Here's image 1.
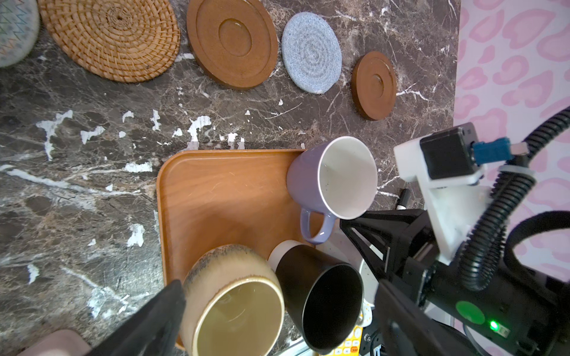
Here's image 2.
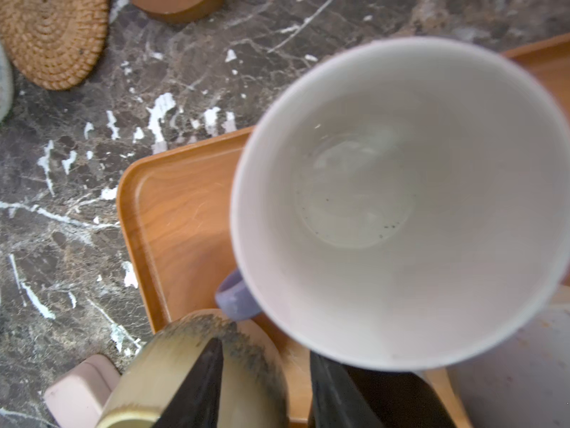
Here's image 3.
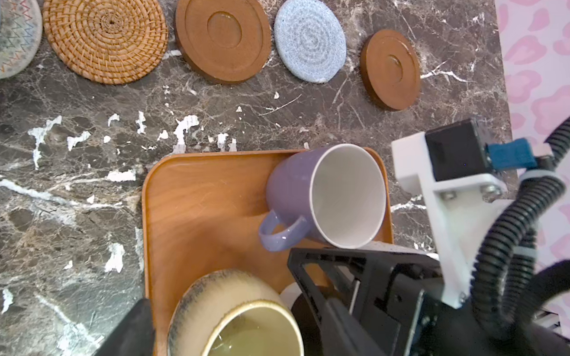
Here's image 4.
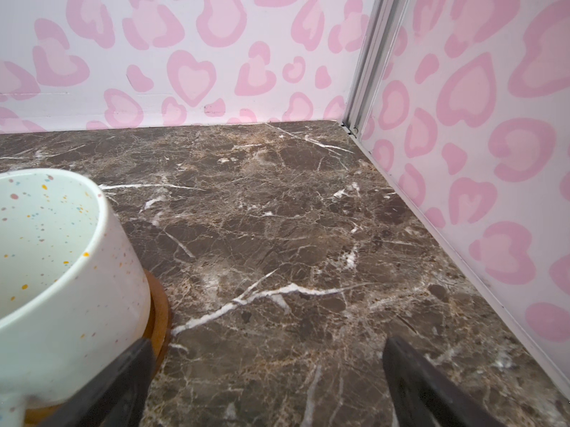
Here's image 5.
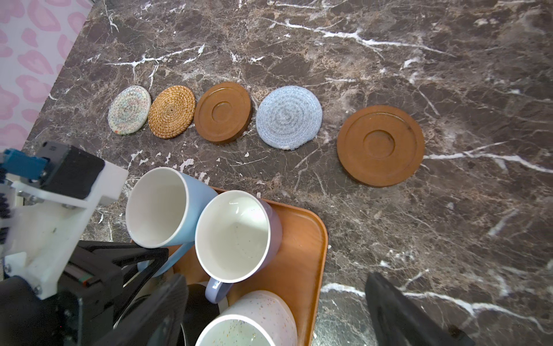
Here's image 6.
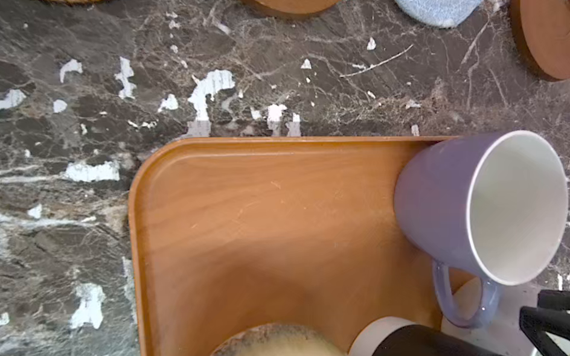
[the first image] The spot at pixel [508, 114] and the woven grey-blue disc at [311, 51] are 550 millimeters apart.
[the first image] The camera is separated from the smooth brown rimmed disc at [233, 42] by 240 millimeters.
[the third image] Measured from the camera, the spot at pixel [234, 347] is 268 millimeters away.
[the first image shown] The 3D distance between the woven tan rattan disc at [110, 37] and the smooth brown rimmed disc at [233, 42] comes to 119 millimeters.
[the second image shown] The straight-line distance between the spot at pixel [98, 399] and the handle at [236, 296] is 213 millimeters.
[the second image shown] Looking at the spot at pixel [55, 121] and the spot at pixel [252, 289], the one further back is the spot at pixel [55, 121].
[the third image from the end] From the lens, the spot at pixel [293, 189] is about 297 millimeters away.
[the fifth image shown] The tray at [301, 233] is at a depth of 268 millimeters.
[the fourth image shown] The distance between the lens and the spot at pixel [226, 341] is 172 millimeters.
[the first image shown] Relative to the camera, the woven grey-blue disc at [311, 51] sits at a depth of 292 millimeters.
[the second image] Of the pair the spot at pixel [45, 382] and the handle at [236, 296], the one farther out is the spot at pixel [45, 382].
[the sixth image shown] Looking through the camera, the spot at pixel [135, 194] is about 234 millimeters away.
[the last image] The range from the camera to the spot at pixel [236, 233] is 260 millimeters.
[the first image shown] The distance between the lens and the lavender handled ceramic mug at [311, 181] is 228 millimeters.
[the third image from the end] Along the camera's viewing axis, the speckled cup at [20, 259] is 134 millimeters out.
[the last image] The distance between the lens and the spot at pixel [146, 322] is 243 millimeters.
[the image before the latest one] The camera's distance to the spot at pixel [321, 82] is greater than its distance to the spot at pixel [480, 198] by 87 millimeters.
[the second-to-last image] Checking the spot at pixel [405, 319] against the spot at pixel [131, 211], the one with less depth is the spot at pixel [405, 319].
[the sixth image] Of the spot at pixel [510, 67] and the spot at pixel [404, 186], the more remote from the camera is the spot at pixel [510, 67].
